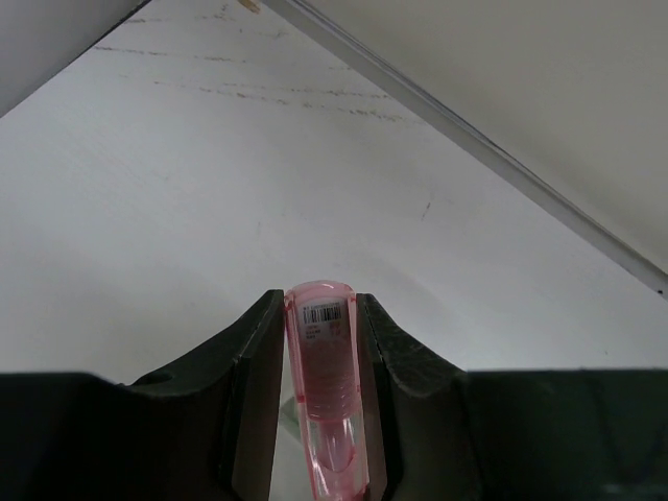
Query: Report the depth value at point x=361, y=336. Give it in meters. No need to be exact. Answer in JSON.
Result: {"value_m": 0.11}
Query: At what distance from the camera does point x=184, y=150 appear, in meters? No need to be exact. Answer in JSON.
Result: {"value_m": 0.31}
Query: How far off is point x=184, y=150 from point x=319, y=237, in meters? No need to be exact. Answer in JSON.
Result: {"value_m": 0.12}
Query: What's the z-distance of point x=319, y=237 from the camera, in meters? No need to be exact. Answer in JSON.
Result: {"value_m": 0.31}
